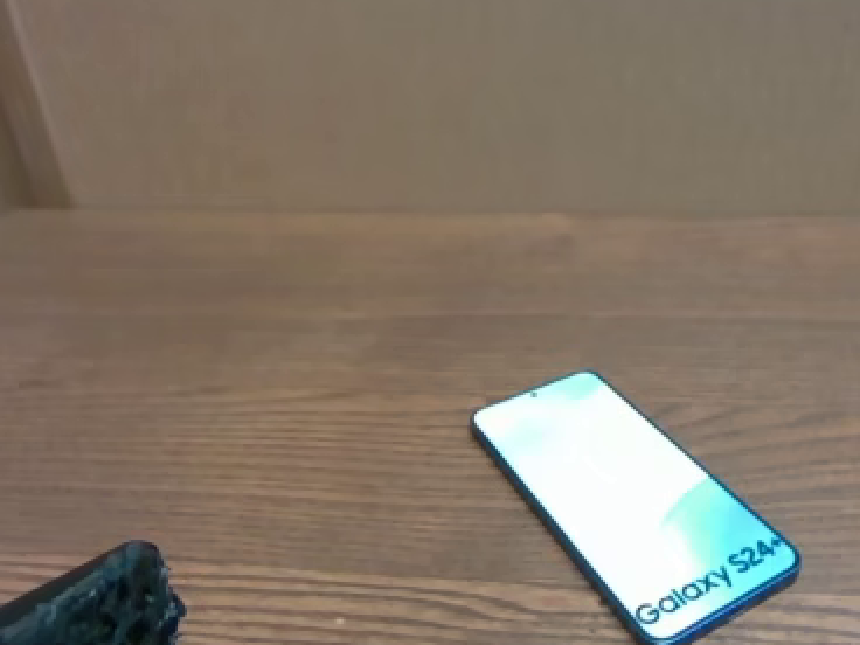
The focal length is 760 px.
### What depth would a depth sensor at the camera report for the phone?
30.6 cm

### Checking alignment with the phone: does the arm go left or right?
Right

